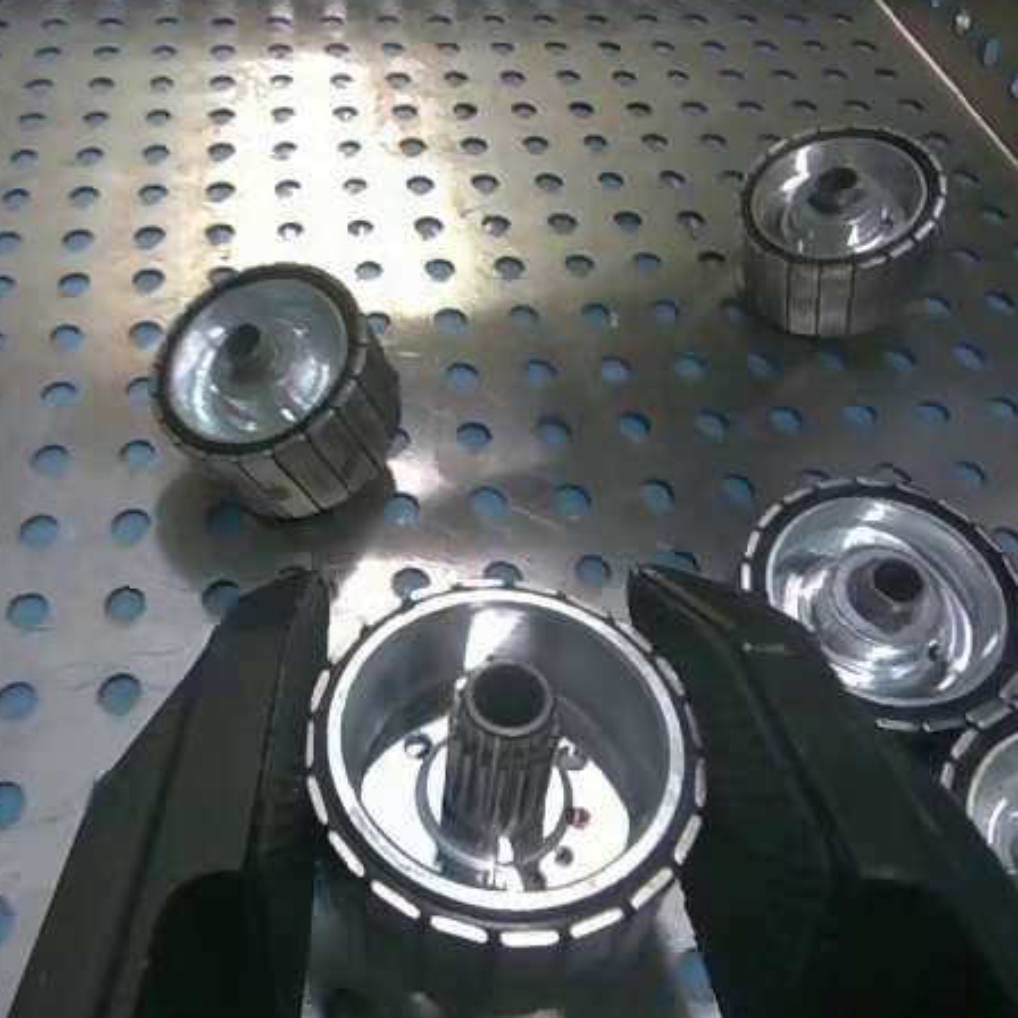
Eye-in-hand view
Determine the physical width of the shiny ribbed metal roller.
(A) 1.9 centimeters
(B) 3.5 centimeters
B

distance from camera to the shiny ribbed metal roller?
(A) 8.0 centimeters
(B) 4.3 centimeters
A

